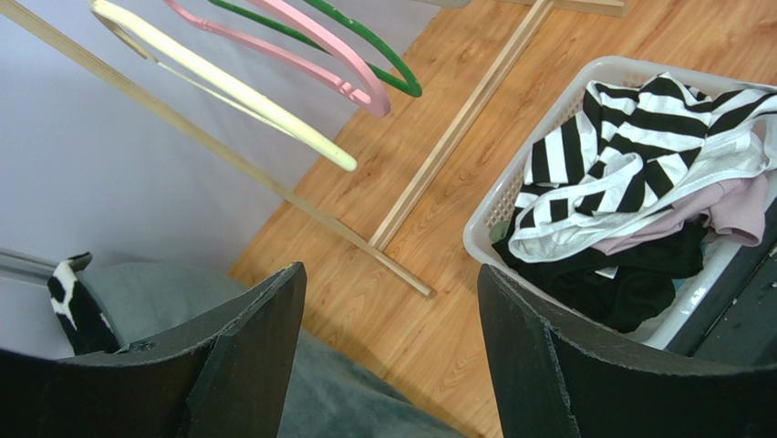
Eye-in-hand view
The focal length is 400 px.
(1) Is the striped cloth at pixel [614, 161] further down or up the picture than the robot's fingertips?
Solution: up
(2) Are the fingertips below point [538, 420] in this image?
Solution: no
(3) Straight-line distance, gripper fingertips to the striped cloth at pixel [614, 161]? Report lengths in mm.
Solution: about 380 millimeters
